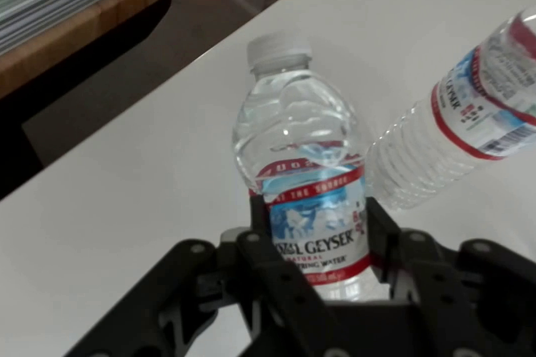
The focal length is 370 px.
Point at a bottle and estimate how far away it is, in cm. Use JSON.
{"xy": [493, 107], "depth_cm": 19.5}
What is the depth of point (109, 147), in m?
0.277
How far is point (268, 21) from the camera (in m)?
0.374
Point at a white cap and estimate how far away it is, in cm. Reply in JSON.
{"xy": [282, 43], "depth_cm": 16.6}
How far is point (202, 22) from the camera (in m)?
1.406
